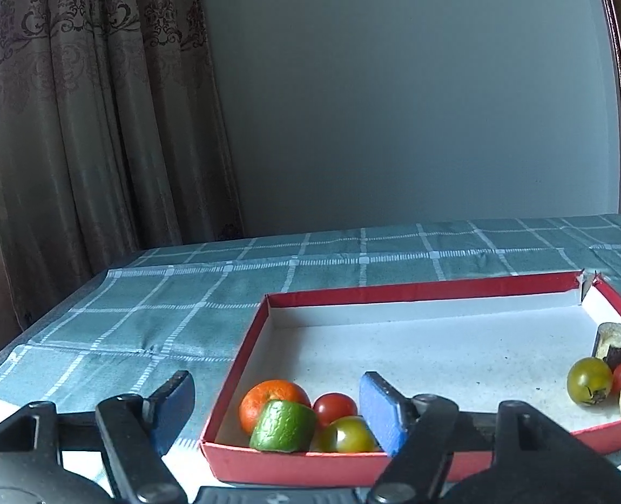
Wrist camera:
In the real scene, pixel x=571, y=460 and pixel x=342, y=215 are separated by 124.2 cm, point to point.
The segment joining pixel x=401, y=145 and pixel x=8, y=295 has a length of 109.0 cm.
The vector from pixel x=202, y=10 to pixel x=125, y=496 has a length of 145.5 cm.
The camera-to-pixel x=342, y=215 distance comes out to 129.1 cm.
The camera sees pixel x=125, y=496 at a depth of 5.6 cm.
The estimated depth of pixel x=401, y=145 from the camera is 115.0 cm.
